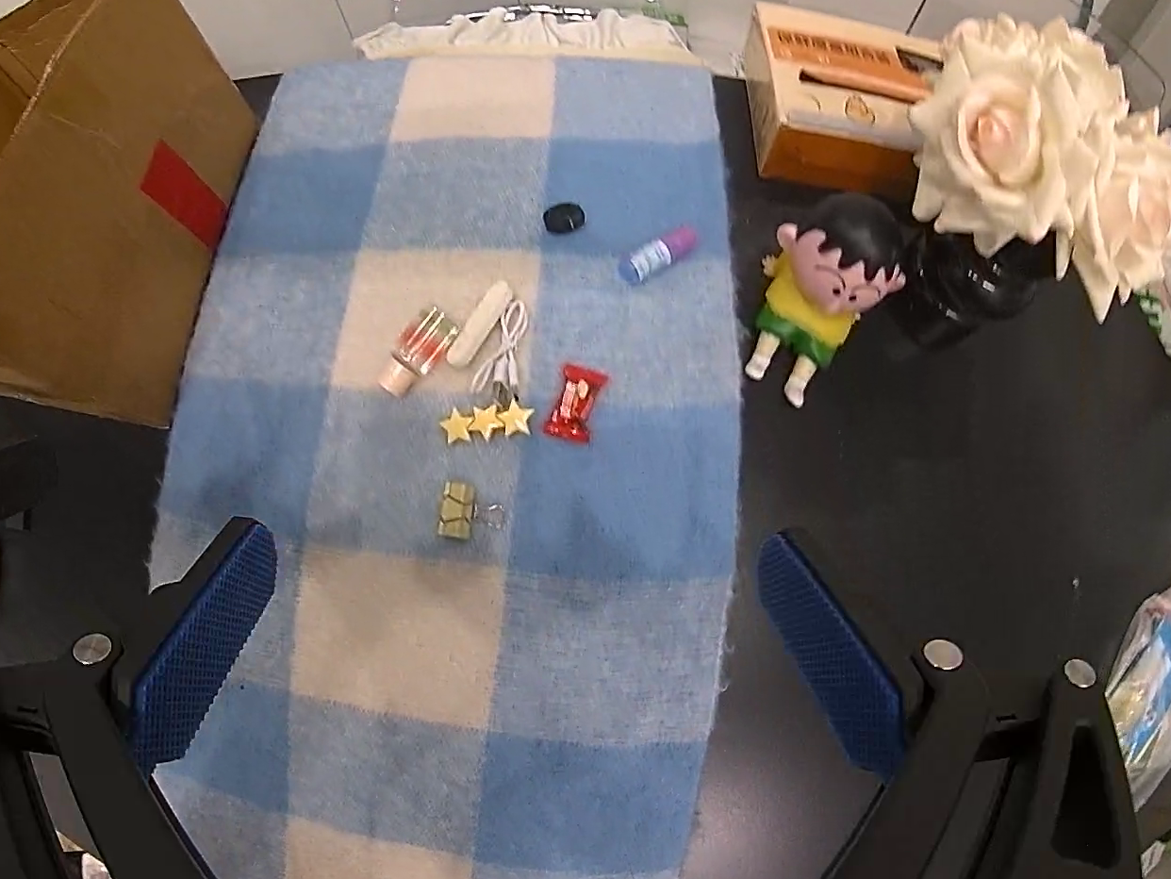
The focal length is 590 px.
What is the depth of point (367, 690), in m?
0.311
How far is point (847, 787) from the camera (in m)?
0.252
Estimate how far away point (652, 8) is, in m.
0.833
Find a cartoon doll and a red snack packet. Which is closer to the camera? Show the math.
Cartoon doll: pixel (839, 264), depth ≈ 27.1 cm
Red snack packet: pixel (583, 383), depth ≈ 34.1 cm
Compare the depths: 27.1 < 34.1
Closer to the camera: cartoon doll
